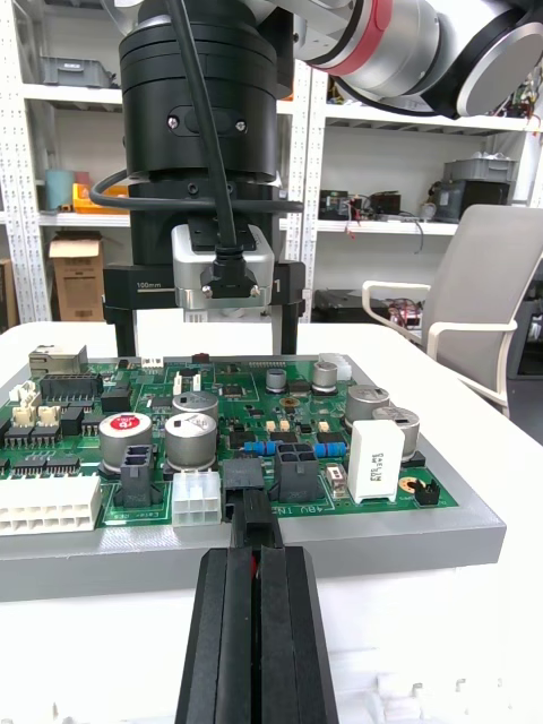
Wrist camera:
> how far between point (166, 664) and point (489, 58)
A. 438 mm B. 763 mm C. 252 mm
A
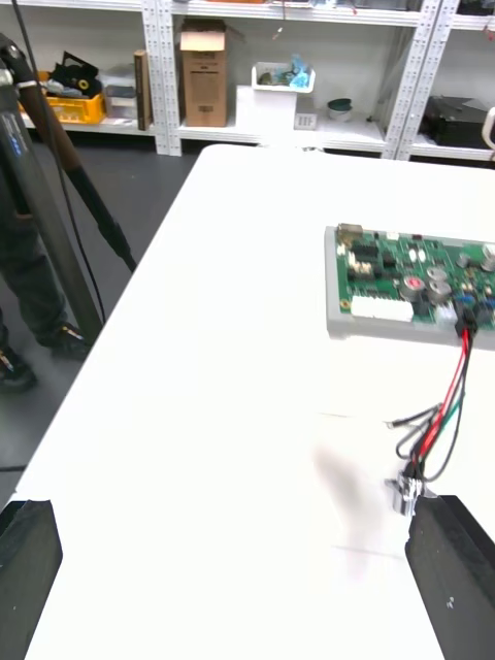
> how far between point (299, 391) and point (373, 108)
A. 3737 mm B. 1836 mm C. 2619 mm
C
